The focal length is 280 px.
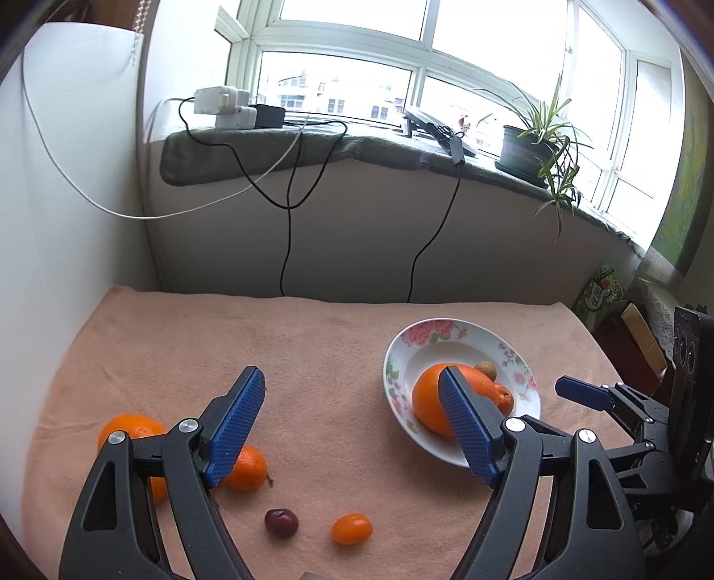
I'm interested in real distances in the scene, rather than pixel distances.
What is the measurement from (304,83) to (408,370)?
117.1cm

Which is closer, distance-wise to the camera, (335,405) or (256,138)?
(335,405)

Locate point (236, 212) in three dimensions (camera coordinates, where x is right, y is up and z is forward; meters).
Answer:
(-0.185, 0.135, 0.398)

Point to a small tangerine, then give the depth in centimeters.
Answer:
(247, 468), 15.6 centimeters

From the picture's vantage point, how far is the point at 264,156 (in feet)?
1.160

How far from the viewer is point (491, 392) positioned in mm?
197

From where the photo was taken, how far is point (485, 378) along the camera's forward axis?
0.209 metres

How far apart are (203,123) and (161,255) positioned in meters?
0.254

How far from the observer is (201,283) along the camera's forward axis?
0.467m

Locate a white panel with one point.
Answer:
(82, 245)

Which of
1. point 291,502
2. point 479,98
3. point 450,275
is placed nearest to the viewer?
point 291,502

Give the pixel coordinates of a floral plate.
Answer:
[401,352]

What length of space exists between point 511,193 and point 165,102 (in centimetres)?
67.9

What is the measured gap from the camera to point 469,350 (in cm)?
30.0

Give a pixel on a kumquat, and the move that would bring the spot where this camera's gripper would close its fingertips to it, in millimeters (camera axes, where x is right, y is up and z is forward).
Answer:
(350,528), offset (0, -123, 6)

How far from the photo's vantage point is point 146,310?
28.1cm

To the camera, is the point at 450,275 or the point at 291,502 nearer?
the point at 291,502

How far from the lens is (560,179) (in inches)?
13.92

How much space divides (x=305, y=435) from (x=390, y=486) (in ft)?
0.280

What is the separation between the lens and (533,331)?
37.2cm

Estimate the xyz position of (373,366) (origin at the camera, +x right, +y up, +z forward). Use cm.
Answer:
(2.3, -7.3, 28.4)
